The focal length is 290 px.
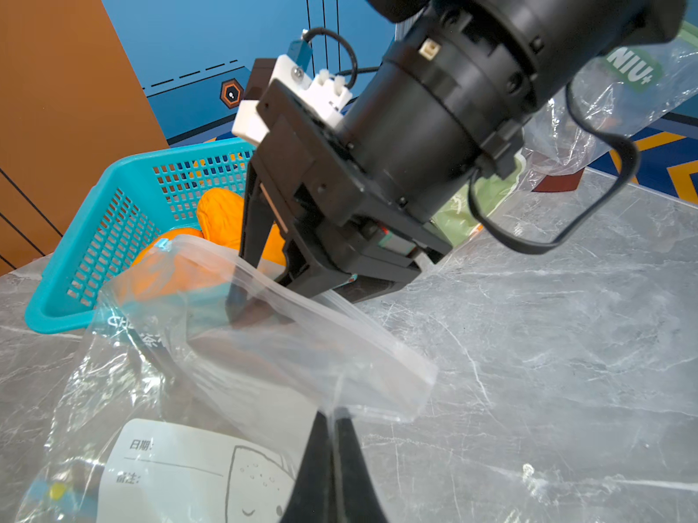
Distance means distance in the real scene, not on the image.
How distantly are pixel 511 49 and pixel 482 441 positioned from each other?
0.275 m

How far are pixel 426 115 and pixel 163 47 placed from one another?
50.1 centimetres

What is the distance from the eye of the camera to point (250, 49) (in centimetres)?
49.6

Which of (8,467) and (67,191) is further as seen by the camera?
(67,191)

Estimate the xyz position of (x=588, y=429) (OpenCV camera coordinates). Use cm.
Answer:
(20.7, 13.6, 26.7)

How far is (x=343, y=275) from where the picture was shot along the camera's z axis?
0.350 ft

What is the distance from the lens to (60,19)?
33.1 centimetres

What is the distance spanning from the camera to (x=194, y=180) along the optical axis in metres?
0.411

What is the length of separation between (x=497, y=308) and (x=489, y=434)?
0.130m

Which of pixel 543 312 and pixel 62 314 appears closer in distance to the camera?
pixel 62 314

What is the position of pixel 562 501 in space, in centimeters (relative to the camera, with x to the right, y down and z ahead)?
(16.3, 17.2, 23.6)

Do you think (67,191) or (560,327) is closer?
(560,327)

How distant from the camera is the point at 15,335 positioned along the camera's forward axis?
1.087 feet

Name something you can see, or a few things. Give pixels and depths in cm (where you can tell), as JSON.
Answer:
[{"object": "clear zip-top bag", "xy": [269, 353]}, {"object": "teal basket", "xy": [74, 271], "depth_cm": 26.9}]

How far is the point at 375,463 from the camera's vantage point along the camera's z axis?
251 millimetres

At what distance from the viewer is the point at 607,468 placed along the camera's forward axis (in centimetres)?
25.0

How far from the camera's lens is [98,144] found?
415 millimetres

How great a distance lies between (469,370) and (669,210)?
0.408 meters
